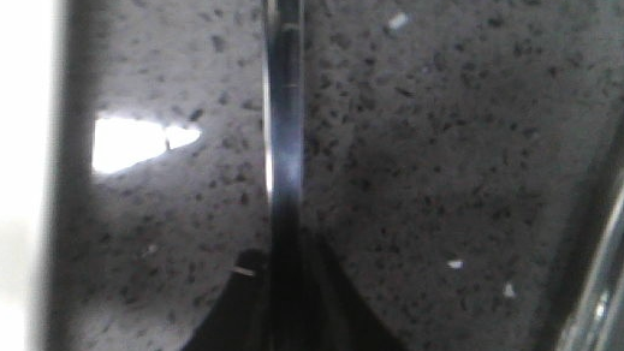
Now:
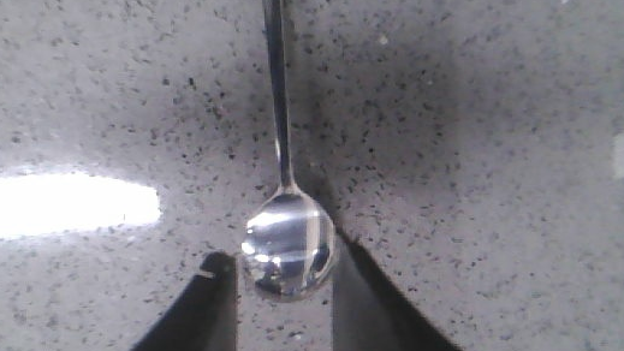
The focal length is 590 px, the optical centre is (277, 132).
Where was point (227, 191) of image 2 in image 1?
out of view
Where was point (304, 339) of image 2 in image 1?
out of view
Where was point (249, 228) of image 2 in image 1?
out of view
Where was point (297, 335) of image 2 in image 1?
out of view
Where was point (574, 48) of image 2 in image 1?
out of view
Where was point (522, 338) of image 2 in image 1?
out of view
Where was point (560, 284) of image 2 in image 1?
out of view
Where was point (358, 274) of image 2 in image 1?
on the gripper
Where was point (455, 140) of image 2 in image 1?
out of view
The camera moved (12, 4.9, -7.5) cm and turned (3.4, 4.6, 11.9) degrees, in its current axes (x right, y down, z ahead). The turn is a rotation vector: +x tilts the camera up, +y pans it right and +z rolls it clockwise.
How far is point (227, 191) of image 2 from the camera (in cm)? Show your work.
Match in image 1: out of view, so can't triangulate
Estimated depth ≈ 22.2 cm
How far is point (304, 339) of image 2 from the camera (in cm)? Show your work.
Match in image 1: out of view, so can't triangulate
Estimated depth ≈ 23.3 cm
